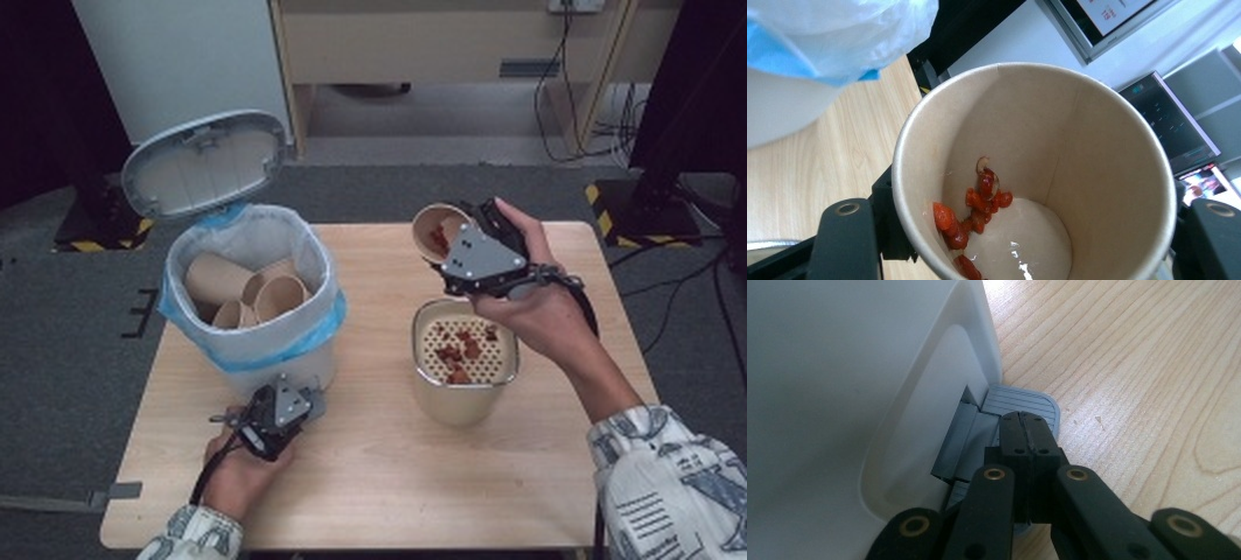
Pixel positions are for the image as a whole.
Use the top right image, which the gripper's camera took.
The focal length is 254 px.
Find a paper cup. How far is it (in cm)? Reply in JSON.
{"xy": [1032, 170], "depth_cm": 13.7}
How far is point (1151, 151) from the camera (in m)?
0.073
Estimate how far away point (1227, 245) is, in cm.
5.3
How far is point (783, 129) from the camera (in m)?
0.287
